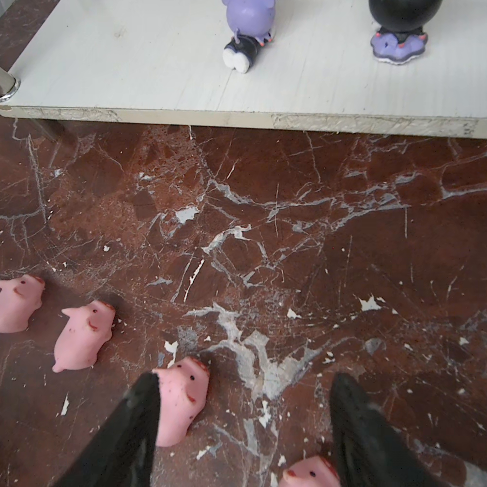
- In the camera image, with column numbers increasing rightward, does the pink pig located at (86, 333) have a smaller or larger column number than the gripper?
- smaller
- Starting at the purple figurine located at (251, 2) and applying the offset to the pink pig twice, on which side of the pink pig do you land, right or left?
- left
